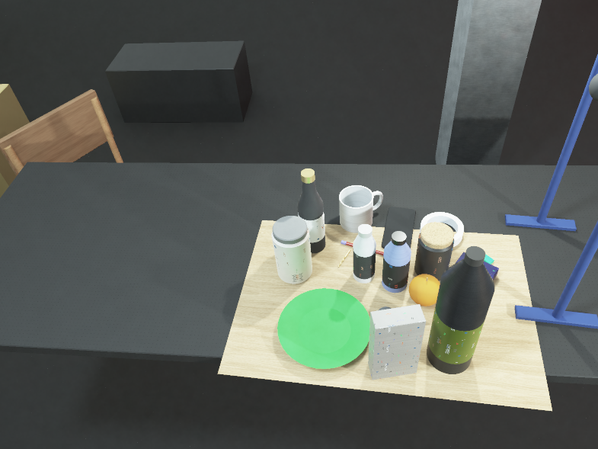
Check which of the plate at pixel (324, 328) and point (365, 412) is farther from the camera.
point (365, 412)
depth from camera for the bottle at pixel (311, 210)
around 113.1 cm
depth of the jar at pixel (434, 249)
around 106.7 cm
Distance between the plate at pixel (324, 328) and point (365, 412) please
around 96.4 cm
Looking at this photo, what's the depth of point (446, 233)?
around 107.4 cm
